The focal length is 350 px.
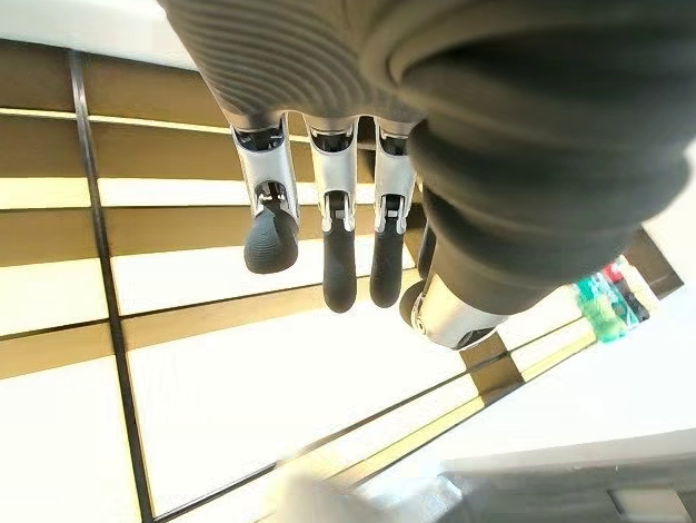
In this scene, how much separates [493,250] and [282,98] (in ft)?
0.211

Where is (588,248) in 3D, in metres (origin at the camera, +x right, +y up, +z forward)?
(0.042, 0.002, 0.060)

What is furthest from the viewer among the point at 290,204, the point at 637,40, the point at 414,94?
the point at 290,204

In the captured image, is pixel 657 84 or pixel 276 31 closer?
pixel 657 84

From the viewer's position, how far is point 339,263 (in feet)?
0.479

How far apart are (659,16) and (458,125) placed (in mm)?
26

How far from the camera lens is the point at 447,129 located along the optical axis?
2.32 inches

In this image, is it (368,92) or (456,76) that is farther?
(368,92)

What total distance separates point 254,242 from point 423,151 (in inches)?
2.59

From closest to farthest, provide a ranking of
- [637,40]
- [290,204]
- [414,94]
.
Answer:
[637,40] → [414,94] → [290,204]

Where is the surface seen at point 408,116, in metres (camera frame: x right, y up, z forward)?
(0.017, 0.040, 0.100)

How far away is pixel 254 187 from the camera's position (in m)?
0.128

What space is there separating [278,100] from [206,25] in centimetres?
2.5

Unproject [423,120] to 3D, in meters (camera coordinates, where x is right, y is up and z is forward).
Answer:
(0.014, 0.026, 0.066)

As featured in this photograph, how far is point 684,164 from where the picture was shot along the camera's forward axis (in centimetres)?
5.2

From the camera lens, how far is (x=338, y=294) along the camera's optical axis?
0.470 ft

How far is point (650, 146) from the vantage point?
0.155 ft

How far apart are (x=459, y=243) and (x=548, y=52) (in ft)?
0.099

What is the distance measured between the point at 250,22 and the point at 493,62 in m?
0.044

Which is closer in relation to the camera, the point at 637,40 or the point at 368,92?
the point at 637,40

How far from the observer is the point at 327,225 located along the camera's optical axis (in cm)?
14.9

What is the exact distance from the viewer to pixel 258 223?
4.61 inches

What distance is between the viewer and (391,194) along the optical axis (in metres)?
0.152
